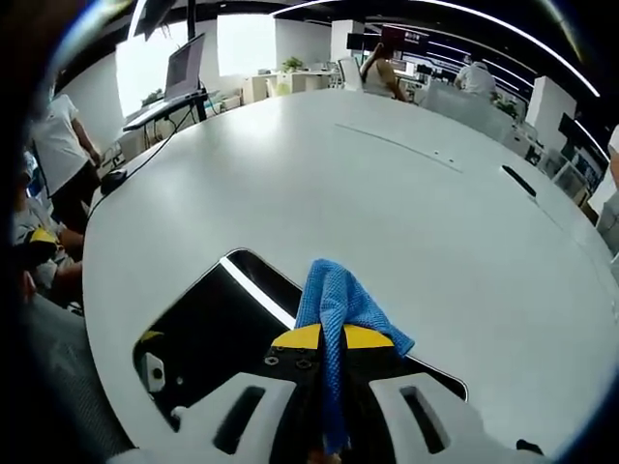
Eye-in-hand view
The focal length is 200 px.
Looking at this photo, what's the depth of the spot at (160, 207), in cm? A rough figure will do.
about 22cm
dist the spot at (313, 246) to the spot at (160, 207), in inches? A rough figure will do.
about 9in
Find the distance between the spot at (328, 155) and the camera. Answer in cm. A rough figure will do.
about 30cm
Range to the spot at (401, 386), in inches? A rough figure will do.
about 2in
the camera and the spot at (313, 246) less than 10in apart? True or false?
true
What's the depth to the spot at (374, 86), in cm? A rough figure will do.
about 156cm
